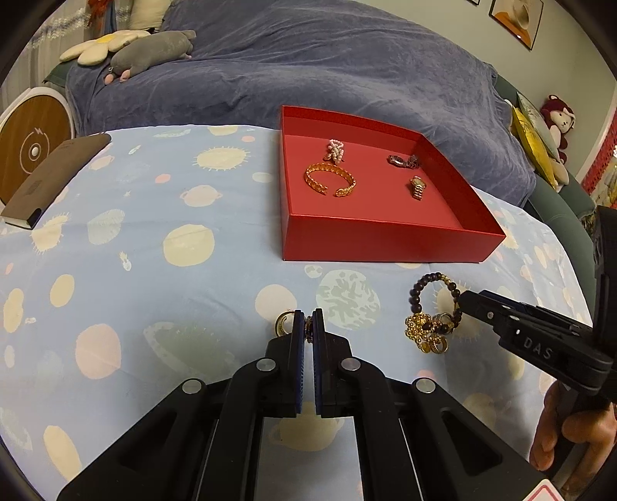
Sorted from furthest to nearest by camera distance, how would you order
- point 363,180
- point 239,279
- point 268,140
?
1. point 268,140
2. point 363,180
3. point 239,279

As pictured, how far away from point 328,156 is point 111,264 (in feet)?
0.902

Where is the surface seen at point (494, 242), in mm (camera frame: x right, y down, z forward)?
(204, -18, 205)

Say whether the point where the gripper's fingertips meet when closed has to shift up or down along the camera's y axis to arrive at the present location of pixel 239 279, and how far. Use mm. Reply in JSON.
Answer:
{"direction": "up", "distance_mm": 20}

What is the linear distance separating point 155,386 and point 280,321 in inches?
3.83

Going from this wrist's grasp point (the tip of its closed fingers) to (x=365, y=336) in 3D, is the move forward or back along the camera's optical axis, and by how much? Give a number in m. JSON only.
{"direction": "forward", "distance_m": 0.033}

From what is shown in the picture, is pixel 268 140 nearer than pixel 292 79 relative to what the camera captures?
Yes

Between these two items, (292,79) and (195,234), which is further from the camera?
(292,79)

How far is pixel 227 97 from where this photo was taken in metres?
0.605

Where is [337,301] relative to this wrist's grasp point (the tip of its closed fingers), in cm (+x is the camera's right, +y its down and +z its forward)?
(2.1, -0.3, 4.6)

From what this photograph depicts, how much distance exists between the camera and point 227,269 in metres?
0.174

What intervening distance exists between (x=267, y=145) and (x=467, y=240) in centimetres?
27.3

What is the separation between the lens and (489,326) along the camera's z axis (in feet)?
0.617

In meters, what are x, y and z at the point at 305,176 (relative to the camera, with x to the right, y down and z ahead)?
(-0.004, -0.092, 0.257)

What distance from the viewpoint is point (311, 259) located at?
19.0 centimetres

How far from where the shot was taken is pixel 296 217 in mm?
152

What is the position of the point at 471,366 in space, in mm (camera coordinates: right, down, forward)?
(142, 95, 159)

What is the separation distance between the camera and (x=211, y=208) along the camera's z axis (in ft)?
0.680

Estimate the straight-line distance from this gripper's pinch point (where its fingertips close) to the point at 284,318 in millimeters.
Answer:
34

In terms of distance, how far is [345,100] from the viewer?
0.634 meters

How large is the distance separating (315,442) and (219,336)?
0.299ft

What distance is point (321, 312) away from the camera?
0.394ft

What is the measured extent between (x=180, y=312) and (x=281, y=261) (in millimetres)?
87

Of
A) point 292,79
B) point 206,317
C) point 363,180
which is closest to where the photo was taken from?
point 206,317

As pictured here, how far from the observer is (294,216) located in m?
0.151

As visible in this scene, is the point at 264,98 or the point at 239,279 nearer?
the point at 239,279

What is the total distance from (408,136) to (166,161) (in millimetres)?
369
